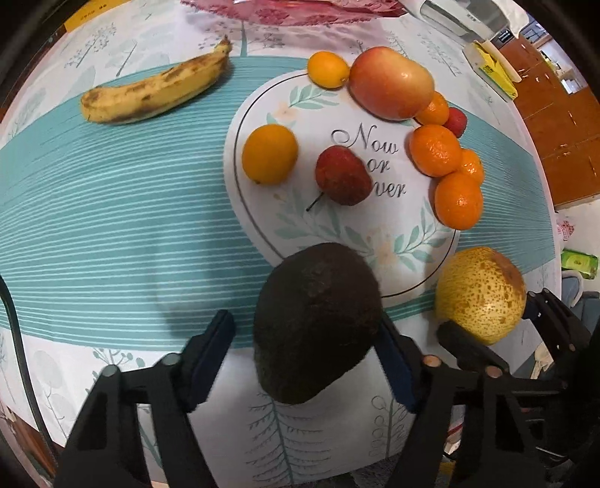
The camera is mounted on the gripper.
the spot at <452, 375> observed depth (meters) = 0.061
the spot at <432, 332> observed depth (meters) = 0.150
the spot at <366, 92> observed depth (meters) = 0.133
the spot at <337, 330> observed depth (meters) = 0.082
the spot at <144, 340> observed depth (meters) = 0.108
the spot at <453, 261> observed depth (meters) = 0.122
